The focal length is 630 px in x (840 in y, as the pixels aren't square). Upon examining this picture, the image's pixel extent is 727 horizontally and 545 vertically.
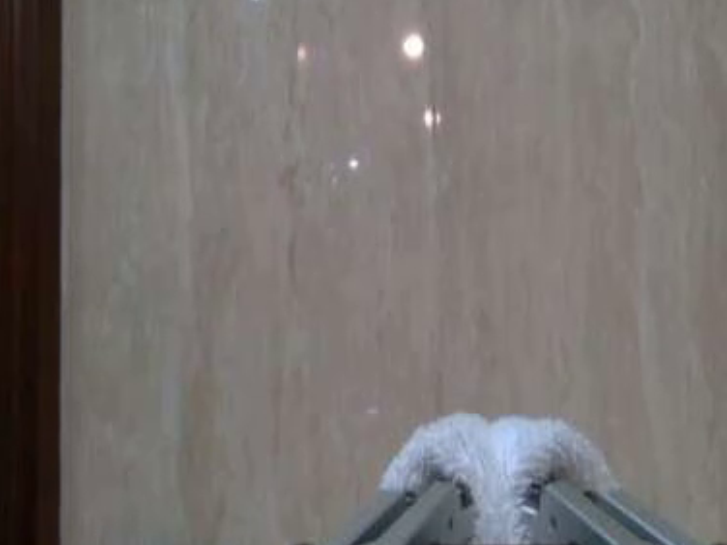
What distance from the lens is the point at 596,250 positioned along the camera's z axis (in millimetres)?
368

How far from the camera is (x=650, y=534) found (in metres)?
0.139

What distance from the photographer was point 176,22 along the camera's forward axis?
1.419ft

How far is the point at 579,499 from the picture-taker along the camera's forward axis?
15.5 cm

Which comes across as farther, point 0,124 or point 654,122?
point 0,124

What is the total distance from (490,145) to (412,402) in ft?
0.421

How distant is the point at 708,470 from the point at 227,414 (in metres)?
0.292

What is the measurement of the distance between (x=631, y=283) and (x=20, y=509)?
0.379m

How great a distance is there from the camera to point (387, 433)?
38.5cm

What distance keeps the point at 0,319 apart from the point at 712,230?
17.24 inches

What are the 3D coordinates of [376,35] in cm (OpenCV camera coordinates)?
(0.9, -11.4, 40.6)

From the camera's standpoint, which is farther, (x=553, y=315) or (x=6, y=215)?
(x=6, y=215)

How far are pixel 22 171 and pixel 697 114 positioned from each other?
1.377 feet

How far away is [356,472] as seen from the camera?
0.387 m

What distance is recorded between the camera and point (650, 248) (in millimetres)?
361

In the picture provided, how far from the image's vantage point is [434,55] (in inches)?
15.63

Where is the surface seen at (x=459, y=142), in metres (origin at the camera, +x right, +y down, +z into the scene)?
(0.060, -0.061, 0.390)

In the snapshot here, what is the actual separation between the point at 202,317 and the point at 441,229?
0.156 meters

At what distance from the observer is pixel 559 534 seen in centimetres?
15.4

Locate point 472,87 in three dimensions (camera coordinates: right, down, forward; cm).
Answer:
(6.9, -8.7, 39.1)
